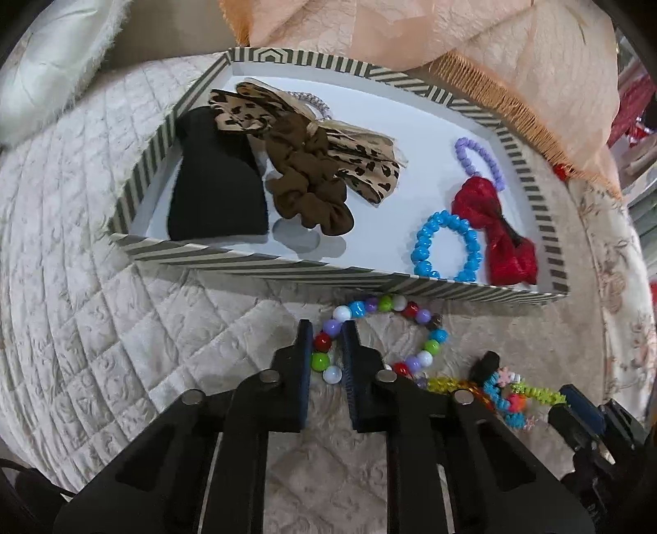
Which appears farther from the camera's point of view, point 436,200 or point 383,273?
point 436,200

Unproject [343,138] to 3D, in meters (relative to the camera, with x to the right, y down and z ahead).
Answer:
(0.012, -0.087, 0.152)

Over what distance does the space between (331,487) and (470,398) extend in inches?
3.60

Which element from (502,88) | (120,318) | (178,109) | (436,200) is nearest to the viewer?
(120,318)

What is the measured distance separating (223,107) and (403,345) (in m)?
0.174

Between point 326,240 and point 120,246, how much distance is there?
119 mm

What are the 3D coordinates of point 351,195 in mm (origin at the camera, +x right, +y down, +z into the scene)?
(18, -50, 165)

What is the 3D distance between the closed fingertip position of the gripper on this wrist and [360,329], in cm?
2.1

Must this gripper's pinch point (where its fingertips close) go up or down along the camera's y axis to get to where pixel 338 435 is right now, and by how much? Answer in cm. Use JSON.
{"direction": "down", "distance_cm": 5.1}

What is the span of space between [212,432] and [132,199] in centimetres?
12.4

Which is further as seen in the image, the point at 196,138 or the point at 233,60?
the point at 233,60

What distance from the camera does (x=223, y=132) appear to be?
0.390ft

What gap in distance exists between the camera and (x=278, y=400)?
0.073m

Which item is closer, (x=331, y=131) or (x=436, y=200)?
(x=331, y=131)

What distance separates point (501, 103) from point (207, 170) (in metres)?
0.422

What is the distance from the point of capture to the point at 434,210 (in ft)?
0.580

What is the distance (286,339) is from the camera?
127mm

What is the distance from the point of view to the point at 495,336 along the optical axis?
0.151m

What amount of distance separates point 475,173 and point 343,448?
0.251m

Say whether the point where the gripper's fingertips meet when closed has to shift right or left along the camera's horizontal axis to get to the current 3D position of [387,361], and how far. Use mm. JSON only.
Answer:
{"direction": "right", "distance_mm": 35}

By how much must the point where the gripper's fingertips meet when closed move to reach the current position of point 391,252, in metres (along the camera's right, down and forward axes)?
(0.042, -0.046, 0.025)

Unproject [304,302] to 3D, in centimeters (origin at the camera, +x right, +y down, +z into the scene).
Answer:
(-1.1, 1.8, 13.6)

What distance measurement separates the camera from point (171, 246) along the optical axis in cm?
9.8

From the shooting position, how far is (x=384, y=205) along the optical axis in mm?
168

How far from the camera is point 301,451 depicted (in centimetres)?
10.4

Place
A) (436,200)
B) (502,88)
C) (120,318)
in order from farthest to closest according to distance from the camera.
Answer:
(502,88) > (436,200) > (120,318)

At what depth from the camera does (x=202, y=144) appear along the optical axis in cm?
11.4
